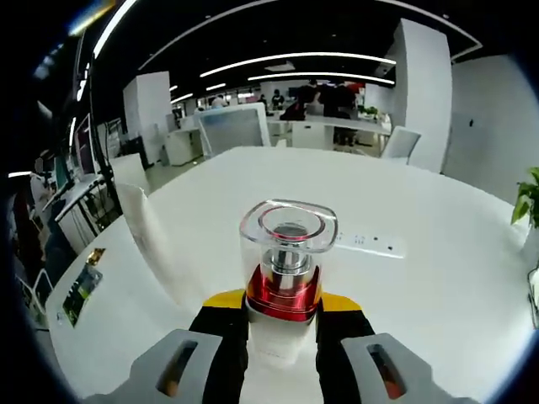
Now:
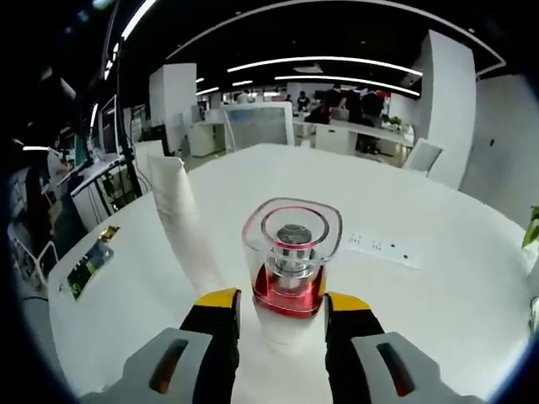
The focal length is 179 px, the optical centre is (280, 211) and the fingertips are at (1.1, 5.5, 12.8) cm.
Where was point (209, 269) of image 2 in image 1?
[189, 286]
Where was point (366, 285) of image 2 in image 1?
[353, 282]
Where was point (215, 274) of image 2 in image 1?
[196, 290]
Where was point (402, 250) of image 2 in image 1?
[386, 242]
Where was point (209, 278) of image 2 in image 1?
[190, 294]
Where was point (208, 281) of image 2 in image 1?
[190, 297]
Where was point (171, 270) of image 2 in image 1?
[156, 286]
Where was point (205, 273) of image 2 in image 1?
[186, 290]
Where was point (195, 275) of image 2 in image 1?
[176, 293]
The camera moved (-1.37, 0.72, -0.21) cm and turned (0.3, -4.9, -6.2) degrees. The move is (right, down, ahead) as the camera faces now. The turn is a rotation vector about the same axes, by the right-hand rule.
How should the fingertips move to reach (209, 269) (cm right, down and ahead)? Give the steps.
Match in image 1: (189, 286)
Lens distortion: too large to triangulate
Estimated depth ≈ 13.7 cm
Right of the camera ≈ -6.0 cm
Down from the camera ≈ 5.0 cm
From the fingertips = (right, down, depth) − fingertips = (-6.0, 5.0, 13.7) − (1.1, 5.5, 12.8) = (-7.1, -0.5, 0.9) cm
Would the fingertips close on that exact spot? no
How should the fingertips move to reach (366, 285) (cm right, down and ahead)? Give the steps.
Match in image 1: (353, 282)
Lens distortion: too large to triangulate
Estimated depth ≈ 21.7 cm
Right of the camera ≈ 12.2 cm
Down from the camera ≈ 10.6 cm
From the fingertips = (right, down, depth) − fingertips = (12.2, 10.6, 21.7) − (1.1, 5.5, 12.8) = (11.1, 5.1, 8.9) cm
Would the fingertips close on that exact spot? no
